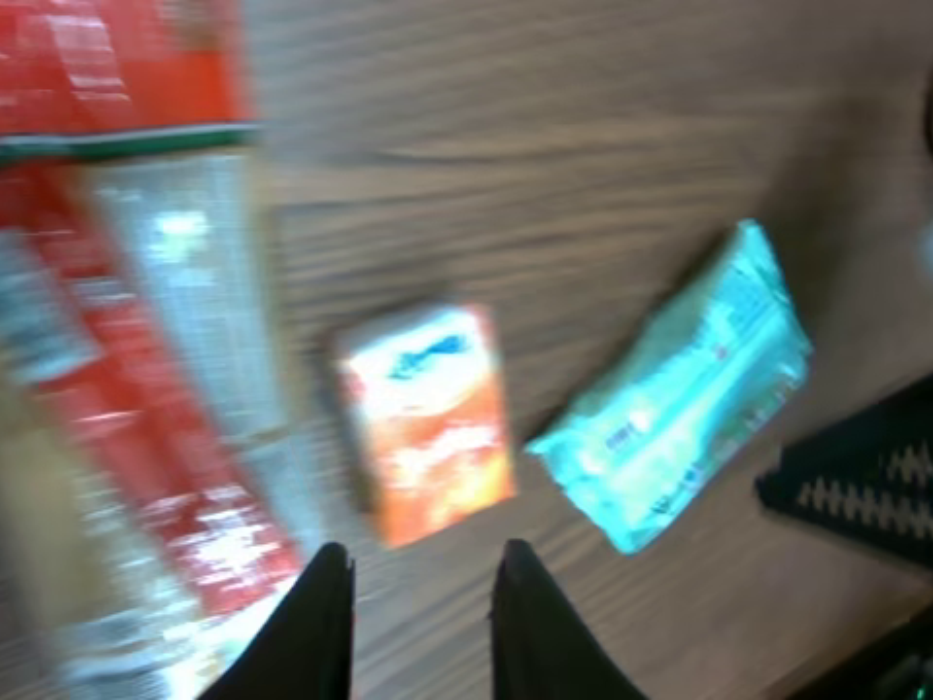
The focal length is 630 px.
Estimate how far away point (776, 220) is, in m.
0.285
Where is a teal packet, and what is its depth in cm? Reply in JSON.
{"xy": [648, 434], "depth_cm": 25.6}
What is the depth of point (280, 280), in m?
0.196
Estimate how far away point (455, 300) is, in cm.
22.4
